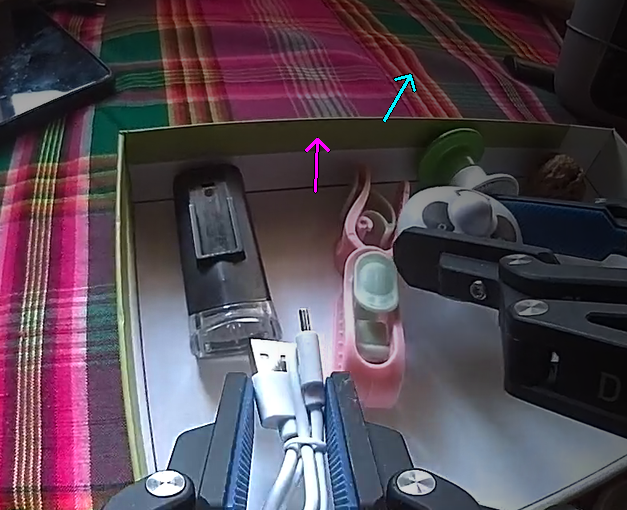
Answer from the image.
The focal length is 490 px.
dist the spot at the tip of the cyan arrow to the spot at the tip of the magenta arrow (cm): 13.1
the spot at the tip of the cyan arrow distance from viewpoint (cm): 28.1
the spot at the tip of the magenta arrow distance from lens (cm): 18.2
